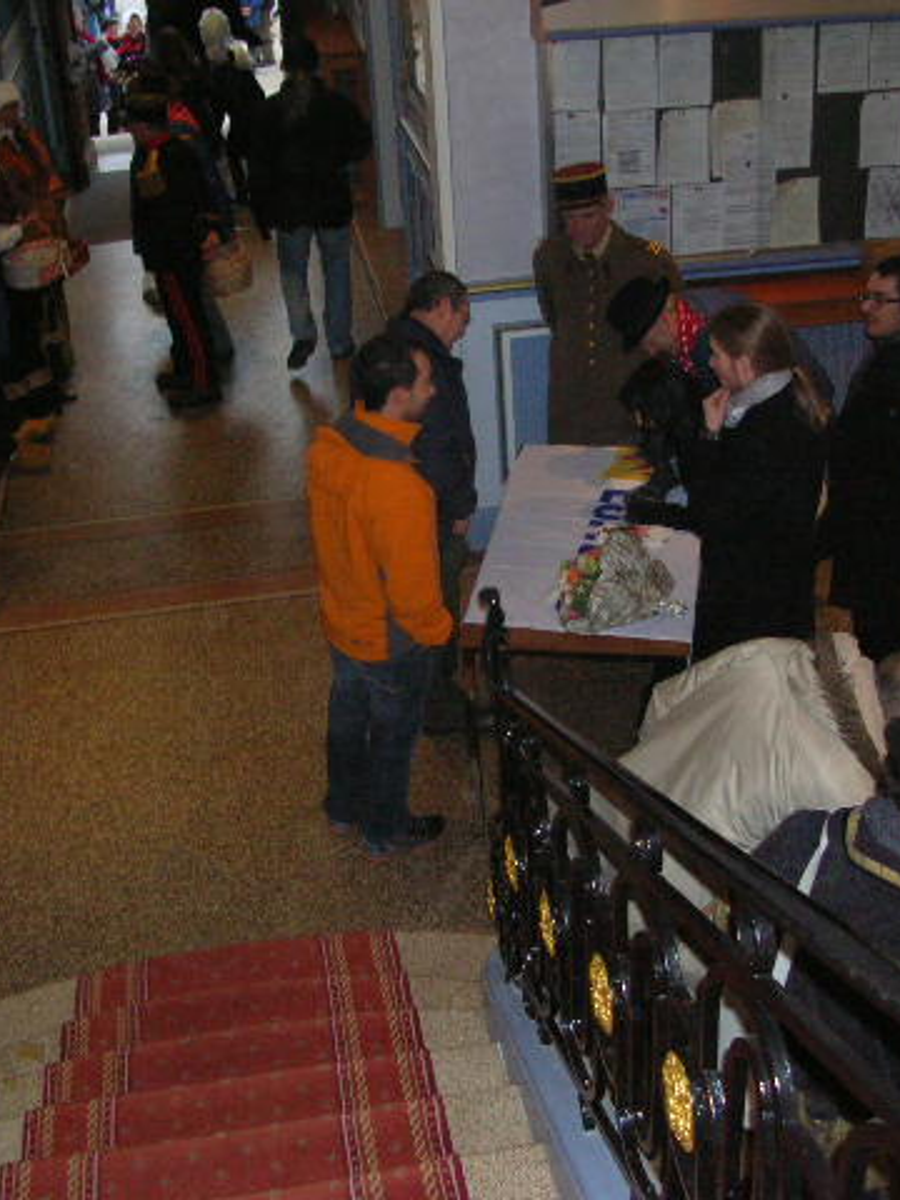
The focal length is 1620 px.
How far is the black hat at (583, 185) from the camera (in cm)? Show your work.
Opposite edges: (552, 186), (608, 186)
True span ~ 21.0 cm
Apparent span = 608 - 552 = 56 px
Depth = focal length * true span / apparent span = 1620 * 21.0 / 56 = 607.5 cm
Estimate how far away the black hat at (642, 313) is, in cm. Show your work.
Opposite edges: (667, 280), (620, 344)
True span ~ 27.9 cm
Apparent span = sqrt((667 - 620)**2 + (344 - 280)**2) = 79 px
Depth = focal length * true span / apparent span = 1620 * 27.9 / 79 = 572.1 cm
